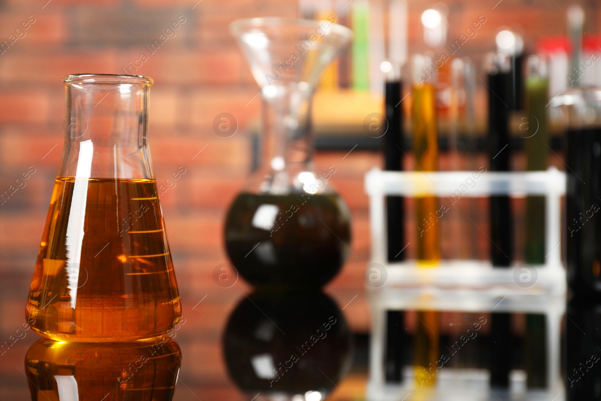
Operator: Looking at this photo, what's the depth of the flask neck located at (285,141)?
Robot: Roughly 60 cm.
Operator: i need the depth for the glass laboratory flask located at (284,175)
Robot: Roughly 60 cm.
Operator: Tell me the distance from the viewpoint to pixel (133,283).
Robot: Roughly 43 cm.
Operator: I'd like the distance from the camera to the flask rim located at (107,79).
Robot: Roughly 43 cm.
Operator: Where along the depth axis is the dark oil in round flask located at (288,238), counting from the camera?
Robot: Roughly 57 cm.
